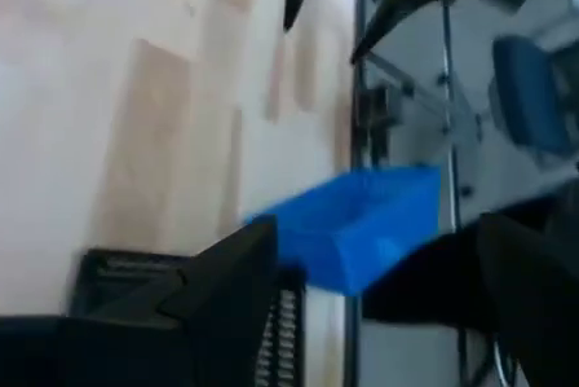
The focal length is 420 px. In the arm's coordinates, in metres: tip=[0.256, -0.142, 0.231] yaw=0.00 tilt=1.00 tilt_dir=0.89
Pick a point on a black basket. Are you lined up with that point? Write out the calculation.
Black basket: at (115, 271)
Going straight down, the gripper lands at: (120, 282)
Error right in the image ≈ -0.004 m
Error up in the image ≈ 0.006 m
Image right, in the arm's axes = (cos(yaw), sin(yaw)) = (cos(0.00), sin(0.00)) = (1.000, 0.000)
Image up, in the arm's axes = (-sin(yaw), cos(yaw)) = (0.000, 1.000)
Move = error right * image right + error up * image up = -0.004 * (1.000, 0.000) + 0.006 * (0.000, 1.000) = (-0.004, 0.006) m
Goal = tip + move = (0.256, -0.142) + (-0.004, 0.006) = (0.252, -0.136) m
Distance to move = sqrt((-0.004)^2 + 0.006^2) = 0.007 m
Lined up (within 0.02 m)? 0.007 < 0.02, so yes
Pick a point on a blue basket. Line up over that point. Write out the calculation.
Blue basket: at (353, 225)
Going straight down, the gripper lands at: (120, 282)
Error right in the image ≈ 0.127 m
Error up in the image ≈ 0.041 m
Image right, in the arm's axes = (cos(yaw), sin(yaw)) = (cos(0.00), sin(0.00)) = (1.000, 0.000)
Image up, in the arm's axes = (-sin(yaw), cos(yaw)) = (0.000, 1.000)
Move = error right * image right + error up * image up = 0.127 * (1.000, 0.000) + 0.041 * (0.000, 1.000) = (0.127, 0.041) m
Goal = tip + move = (0.256, -0.142) + (0.127, 0.041) = (0.383, -0.101) m
Distance to move = sqrt(0.127^2 + 0.041^2) = 0.133 m
Lined up to begin with (within 0.02 m)? 0.133 >= 0.02, so no
